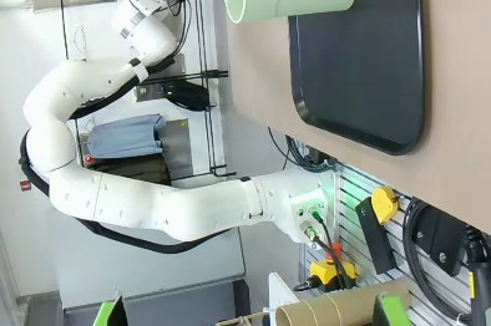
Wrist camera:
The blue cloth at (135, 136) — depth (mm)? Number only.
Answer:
4173
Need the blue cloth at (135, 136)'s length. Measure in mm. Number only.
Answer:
650
